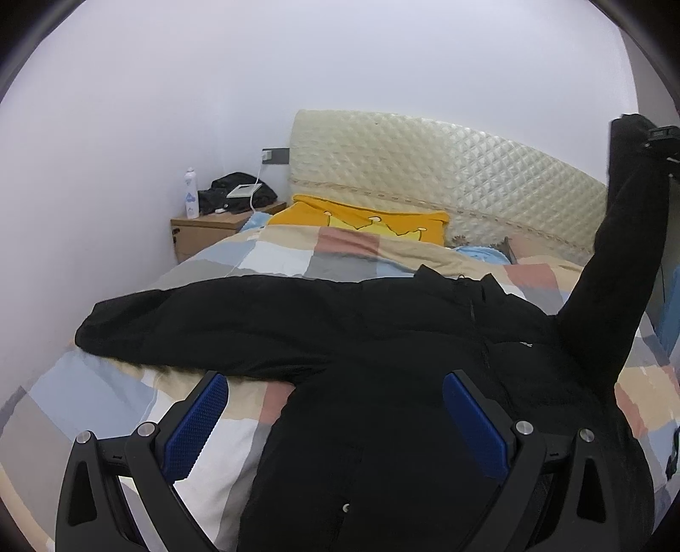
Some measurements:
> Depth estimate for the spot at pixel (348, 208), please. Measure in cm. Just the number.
95.9
